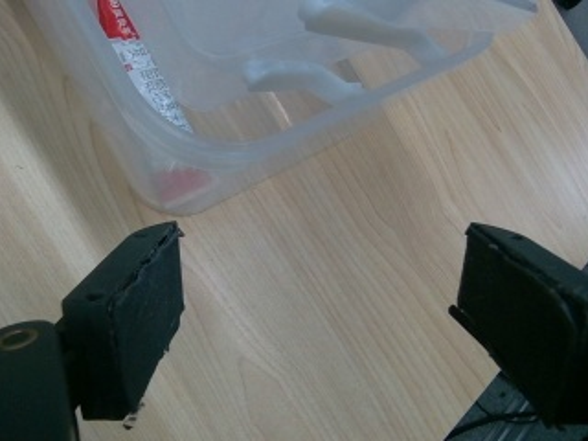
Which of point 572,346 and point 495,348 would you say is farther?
point 495,348

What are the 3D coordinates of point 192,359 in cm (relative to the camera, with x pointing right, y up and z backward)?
(-5.1, -7.0, -19.9)

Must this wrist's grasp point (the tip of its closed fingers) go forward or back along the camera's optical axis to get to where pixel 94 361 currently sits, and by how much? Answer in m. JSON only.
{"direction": "back", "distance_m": 0.047}

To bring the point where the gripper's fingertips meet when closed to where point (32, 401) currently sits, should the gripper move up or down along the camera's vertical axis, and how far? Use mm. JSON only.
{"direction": "down", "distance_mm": 17}

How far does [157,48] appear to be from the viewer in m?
0.23

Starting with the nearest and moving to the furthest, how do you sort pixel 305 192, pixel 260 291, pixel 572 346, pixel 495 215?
pixel 572 346
pixel 260 291
pixel 305 192
pixel 495 215

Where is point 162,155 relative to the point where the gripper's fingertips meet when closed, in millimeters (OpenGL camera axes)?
(-48, 27, -13)

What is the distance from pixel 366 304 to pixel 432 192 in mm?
103

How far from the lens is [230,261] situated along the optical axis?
0.726 feet

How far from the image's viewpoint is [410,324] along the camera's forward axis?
0.855 ft

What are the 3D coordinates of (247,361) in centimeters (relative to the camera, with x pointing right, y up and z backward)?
(-2.5, -7.4, -21.1)

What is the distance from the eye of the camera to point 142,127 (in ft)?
0.40

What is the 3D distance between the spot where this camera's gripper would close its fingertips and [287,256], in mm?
125

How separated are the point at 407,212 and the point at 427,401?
4.85 inches

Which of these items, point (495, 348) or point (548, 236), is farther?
point (548, 236)

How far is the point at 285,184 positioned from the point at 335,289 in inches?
2.80

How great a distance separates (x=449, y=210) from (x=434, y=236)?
26 mm

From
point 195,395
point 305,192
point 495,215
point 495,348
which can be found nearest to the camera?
point 495,348

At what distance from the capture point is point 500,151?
335 millimetres

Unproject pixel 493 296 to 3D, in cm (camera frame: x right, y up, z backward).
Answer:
(4.3, -1.6, -8.7)

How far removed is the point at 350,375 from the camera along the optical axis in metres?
0.23

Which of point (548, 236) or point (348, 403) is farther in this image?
point (548, 236)

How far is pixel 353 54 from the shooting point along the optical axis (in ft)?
0.96

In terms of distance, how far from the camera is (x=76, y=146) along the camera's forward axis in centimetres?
20.1

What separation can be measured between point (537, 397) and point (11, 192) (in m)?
0.21

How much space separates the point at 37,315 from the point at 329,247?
15.8cm

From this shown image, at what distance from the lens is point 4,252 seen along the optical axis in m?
0.18
